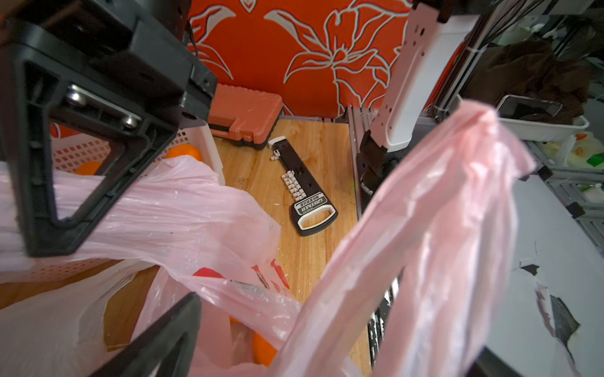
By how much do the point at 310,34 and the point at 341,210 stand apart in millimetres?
443

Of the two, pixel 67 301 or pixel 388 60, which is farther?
pixel 388 60

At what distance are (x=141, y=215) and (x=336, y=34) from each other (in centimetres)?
60.8

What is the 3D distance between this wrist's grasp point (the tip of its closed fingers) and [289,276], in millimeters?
311

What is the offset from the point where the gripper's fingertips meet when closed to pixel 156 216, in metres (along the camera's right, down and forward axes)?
(-0.096, -0.030, 0.040)

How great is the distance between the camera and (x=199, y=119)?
0.123 metres

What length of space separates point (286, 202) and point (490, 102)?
2.118 ft

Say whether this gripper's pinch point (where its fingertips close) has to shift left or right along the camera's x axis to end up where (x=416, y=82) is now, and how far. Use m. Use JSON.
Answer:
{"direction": "right", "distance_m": 0.145}

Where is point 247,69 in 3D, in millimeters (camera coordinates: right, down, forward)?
(-178, -319, 641)

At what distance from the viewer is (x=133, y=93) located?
110 mm

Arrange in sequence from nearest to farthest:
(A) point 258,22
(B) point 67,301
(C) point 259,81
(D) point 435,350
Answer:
(D) point 435,350 < (B) point 67,301 < (A) point 258,22 < (C) point 259,81

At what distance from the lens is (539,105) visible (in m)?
0.588

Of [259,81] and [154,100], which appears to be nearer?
[154,100]

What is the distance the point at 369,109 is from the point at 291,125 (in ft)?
0.904

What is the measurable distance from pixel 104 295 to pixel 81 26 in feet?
1.423

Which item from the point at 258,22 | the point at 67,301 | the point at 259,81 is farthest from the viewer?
the point at 259,81

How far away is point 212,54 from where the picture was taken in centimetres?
61.5

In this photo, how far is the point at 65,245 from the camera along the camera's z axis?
99 mm

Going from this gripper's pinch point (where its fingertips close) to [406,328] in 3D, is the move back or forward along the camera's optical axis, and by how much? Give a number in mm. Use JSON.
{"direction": "back", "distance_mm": 21}

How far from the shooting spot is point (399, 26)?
0.542 meters

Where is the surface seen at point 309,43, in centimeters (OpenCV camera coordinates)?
(0.9, -35.7, 58.1)

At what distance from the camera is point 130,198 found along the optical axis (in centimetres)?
12.2

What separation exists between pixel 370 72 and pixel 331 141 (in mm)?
233

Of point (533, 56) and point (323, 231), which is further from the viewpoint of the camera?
point (533, 56)

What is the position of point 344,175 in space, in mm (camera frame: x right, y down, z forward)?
(97, -17, 532)

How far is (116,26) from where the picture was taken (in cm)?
8.7

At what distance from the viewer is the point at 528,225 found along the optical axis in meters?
0.474
